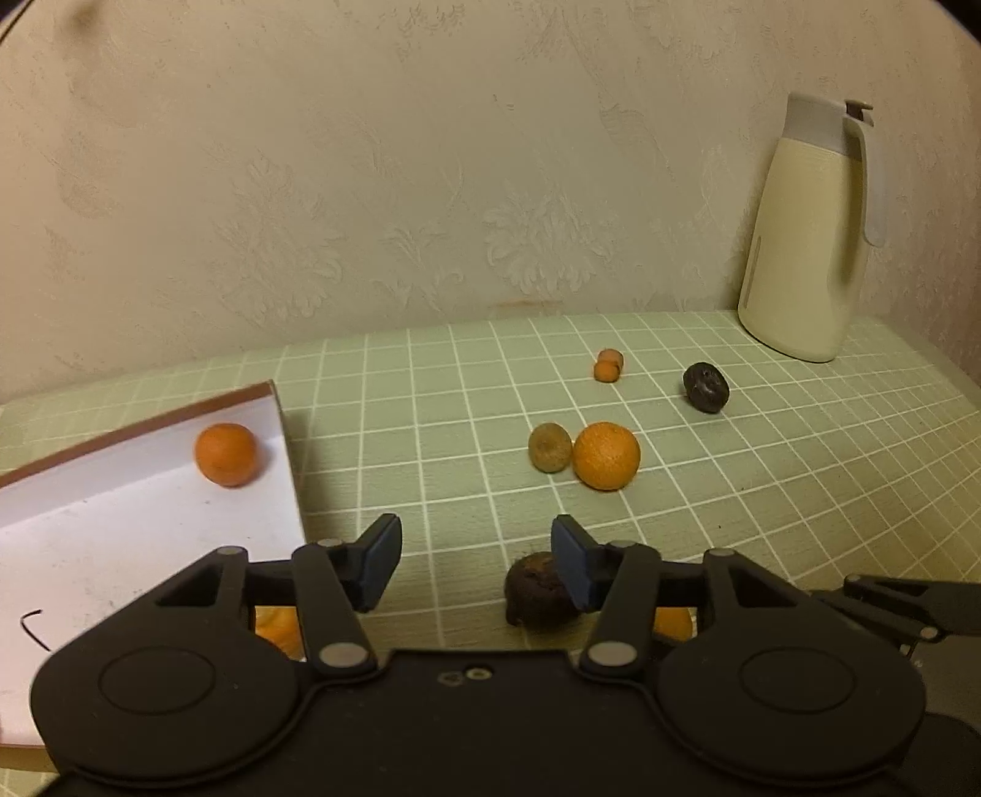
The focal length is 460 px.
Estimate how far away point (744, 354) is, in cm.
38.9
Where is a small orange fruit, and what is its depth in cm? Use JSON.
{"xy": [607, 449], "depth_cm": 24.3}
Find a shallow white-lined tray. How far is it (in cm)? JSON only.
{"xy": [100, 518], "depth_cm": 22.7}
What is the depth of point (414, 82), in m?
0.306
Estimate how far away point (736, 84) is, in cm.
32.6
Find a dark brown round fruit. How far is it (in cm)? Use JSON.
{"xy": [706, 388], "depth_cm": 30.6}
